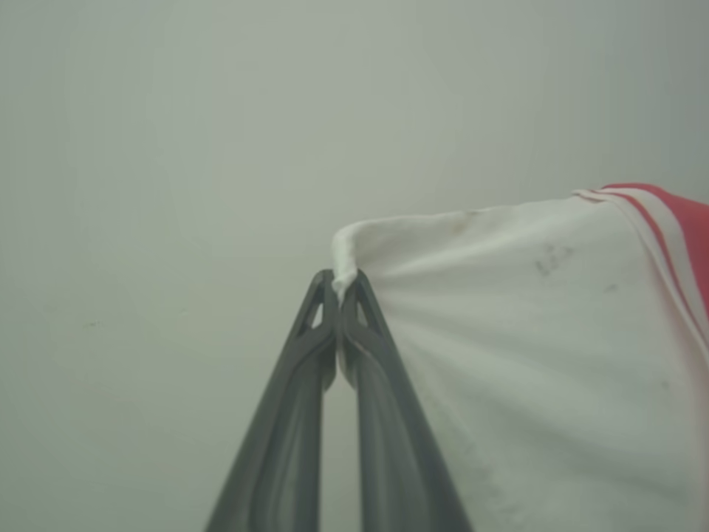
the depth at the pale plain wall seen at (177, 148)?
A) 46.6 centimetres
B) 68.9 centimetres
A
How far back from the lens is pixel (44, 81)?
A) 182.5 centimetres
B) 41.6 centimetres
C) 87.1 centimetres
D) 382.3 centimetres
B
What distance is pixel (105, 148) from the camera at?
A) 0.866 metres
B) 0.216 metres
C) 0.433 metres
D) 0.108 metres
C
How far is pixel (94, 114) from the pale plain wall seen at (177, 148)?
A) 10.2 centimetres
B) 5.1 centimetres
A
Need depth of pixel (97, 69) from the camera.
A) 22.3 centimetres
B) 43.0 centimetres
B
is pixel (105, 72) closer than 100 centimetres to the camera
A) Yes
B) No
A
